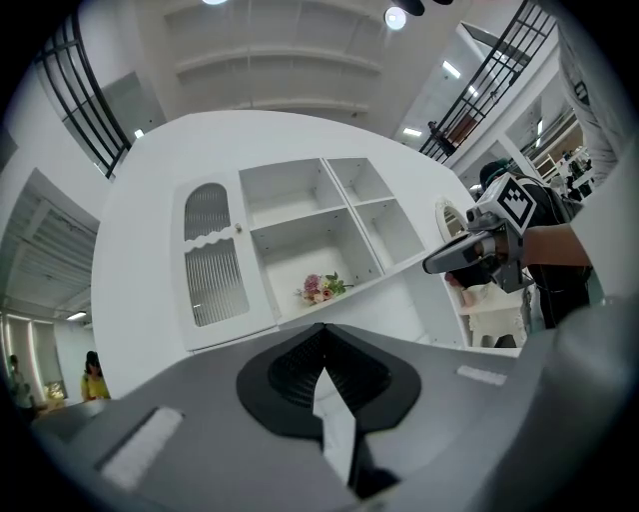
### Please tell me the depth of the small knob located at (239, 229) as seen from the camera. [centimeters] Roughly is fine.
46 cm

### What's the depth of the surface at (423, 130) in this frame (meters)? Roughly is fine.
3.62 m

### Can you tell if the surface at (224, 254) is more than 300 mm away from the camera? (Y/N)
Y

